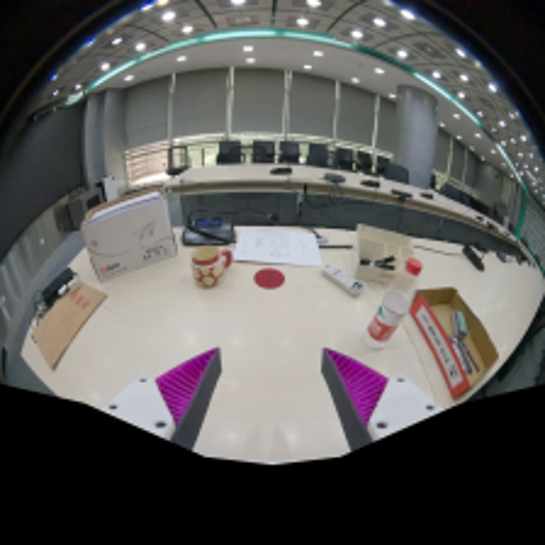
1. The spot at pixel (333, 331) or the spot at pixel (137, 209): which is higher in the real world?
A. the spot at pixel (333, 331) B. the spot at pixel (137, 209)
B
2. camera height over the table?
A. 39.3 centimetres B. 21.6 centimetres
A
